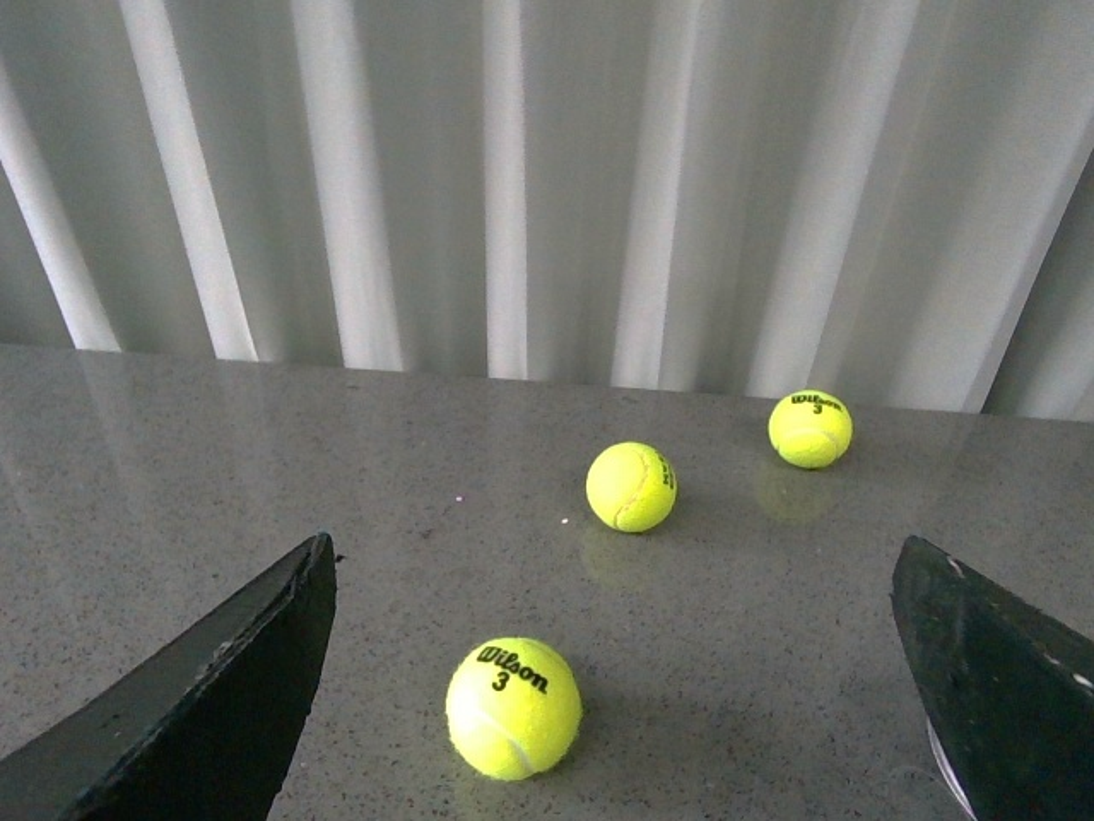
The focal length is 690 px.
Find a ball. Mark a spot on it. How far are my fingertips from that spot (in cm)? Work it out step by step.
Where the fingertips would meet: pixel (606, 564), depth ≈ 10.2 cm
Ball: pixel (515, 700), depth ≈ 32.5 cm
Forward = object depth - fingertip depth = 32.5 - 10.2 = 22.3 cm
Right of the fingertips ≈ -2.4 cm
Down from the fingertips ≈ 11.2 cm
Straight-line distance = √(forward² + right² + down²) = √(22.3² + (-2.4)² + 11.2²) = 25.1 cm
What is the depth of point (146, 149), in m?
0.627
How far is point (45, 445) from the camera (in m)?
0.579
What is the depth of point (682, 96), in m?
0.556
